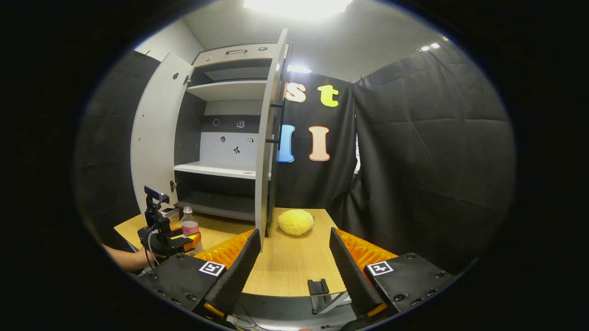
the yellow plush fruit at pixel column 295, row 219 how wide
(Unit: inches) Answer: 7.2
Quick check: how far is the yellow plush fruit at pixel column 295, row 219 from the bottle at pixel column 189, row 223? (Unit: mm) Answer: 491
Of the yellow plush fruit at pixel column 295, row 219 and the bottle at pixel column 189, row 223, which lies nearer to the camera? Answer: bottle
